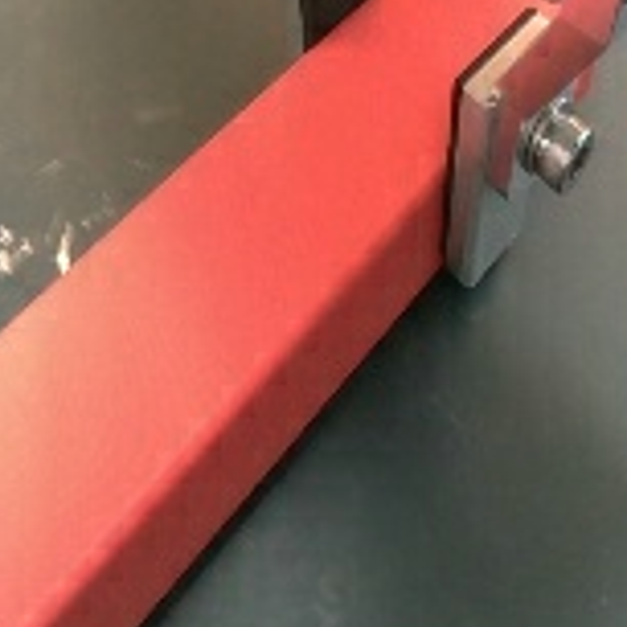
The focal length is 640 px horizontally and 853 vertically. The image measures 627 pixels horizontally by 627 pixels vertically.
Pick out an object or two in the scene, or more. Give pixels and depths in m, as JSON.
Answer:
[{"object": "bar", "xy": [170, 403], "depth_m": 0.116}]

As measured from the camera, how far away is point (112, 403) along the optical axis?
0.12 meters

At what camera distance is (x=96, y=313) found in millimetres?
125

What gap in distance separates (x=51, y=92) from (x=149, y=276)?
7.5 centimetres

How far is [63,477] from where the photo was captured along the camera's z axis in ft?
0.37

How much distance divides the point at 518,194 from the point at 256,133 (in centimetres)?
5.7

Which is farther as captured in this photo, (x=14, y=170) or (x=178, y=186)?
(x=14, y=170)

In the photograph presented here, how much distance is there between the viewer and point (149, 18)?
0.19 metres

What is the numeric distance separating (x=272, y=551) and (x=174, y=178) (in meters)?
0.06

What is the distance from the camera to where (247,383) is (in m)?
0.12

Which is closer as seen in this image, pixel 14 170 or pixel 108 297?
pixel 108 297

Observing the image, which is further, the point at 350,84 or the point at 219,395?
the point at 350,84

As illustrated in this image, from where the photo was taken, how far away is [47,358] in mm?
122

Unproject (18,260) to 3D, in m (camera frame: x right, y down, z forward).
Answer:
(-0.069, -0.010, 0.156)

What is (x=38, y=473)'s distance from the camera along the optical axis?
0.11m

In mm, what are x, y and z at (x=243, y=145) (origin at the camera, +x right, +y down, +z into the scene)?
(-15, -27, 137)

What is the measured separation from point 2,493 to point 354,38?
0.10 m

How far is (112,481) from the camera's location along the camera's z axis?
4.39 inches
